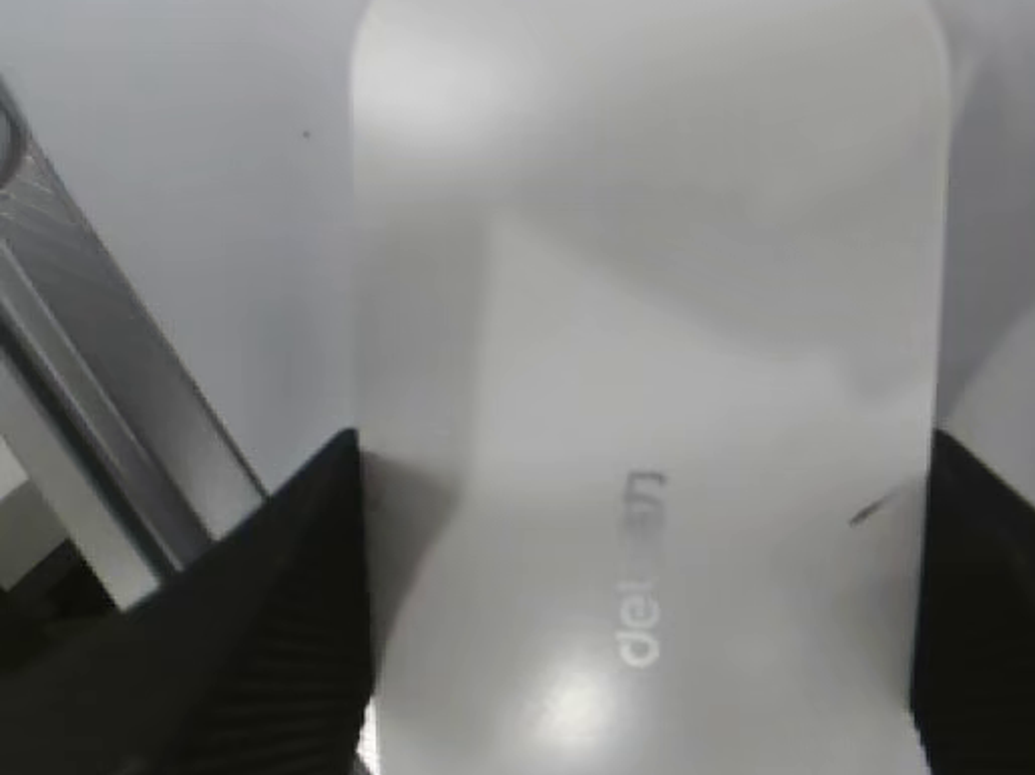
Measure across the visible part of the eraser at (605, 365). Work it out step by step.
Real span ≈ 5.9 cm
Edges: (362, 365), (933, 365)
Span in the image = 933 - 362 = 571 px
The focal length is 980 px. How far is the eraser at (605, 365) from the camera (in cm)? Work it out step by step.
Distance from the camera = focal length · real span / span in the image = 980 · 5.9 / 571 = 10.1 cm
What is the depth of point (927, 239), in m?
0.097
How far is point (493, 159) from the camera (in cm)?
9.7
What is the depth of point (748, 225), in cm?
9.7
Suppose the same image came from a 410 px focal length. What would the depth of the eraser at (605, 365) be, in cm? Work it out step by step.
Distance from the camera = focal length · real span / span in the image = 410 · 5.9 / 571 = 4.2 cm
